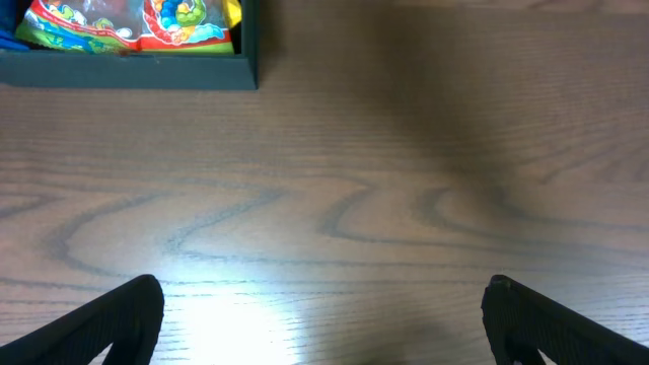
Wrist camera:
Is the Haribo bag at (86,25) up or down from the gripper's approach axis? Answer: Up.
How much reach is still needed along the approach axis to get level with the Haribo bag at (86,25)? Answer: 6.6 inches.
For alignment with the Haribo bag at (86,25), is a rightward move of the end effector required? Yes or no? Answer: No.
